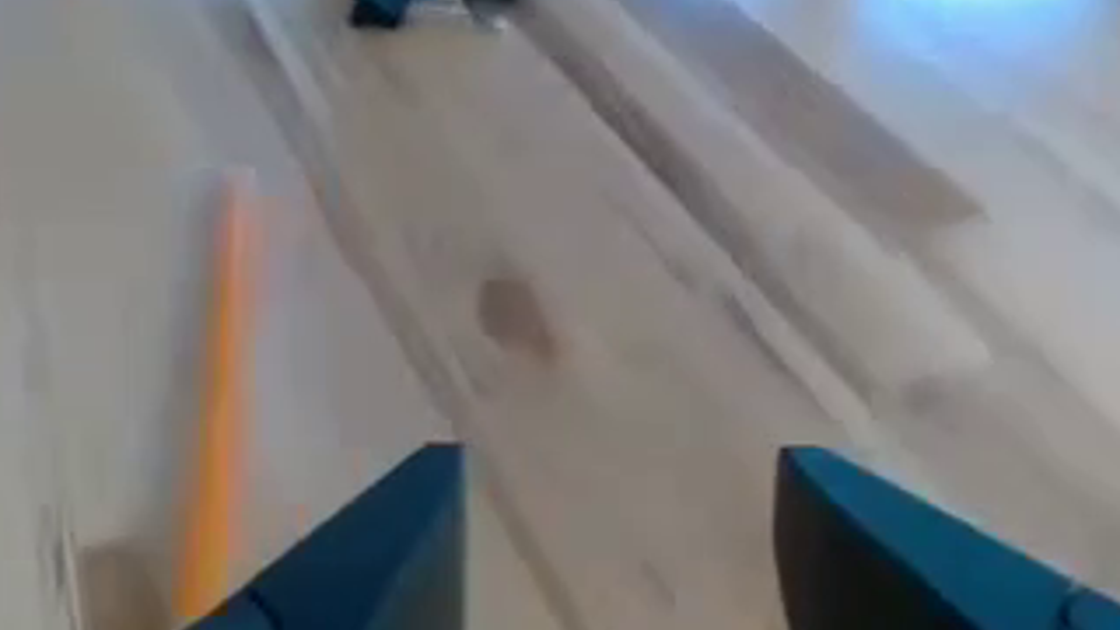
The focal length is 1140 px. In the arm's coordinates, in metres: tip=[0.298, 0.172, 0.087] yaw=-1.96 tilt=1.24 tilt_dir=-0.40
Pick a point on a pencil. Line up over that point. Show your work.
Pencil: pixel (211, 421)
Going straight down, the gripper lands: below the image
Offset right in the image ≈ -0.079 m
Offset up in the image ≈ 0.105 m
Image right, in the arm's axes = (cos(yaw), sin(yaw)) = (cos(-1.96), sin(-1.96)) = (-0.379, -0.925)
Image up, in the arm's axes = (-sin(yaw), cos(yaw)) = (0.925, -0.379)
Move = offset right × image right + offset up × image up = -0.079 × (-0.379, -0.925) + 0.105 × (0.925, -0.379) = (0.127, 0.033) m
Goal = tip + move = (0.298, 0.172) + (0.127, 0.033) = (0.425, 0.205) m
Length of the move = √(0.127² + 0.033²) = 0.131 m
Lined up to begin with (within 0.02 m)? 0.131 ≥ 0.02, so no
